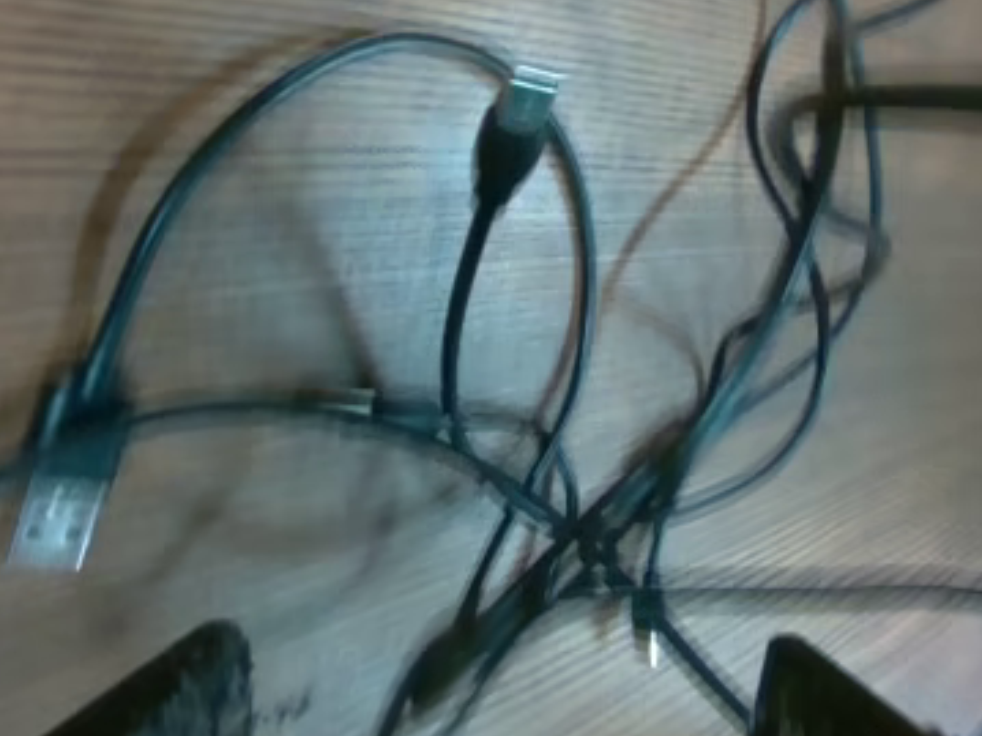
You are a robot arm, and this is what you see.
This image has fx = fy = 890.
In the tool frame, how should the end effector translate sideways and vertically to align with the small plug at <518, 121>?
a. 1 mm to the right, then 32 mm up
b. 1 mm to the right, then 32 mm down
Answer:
a.
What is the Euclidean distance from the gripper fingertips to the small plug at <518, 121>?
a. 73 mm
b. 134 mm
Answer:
b.
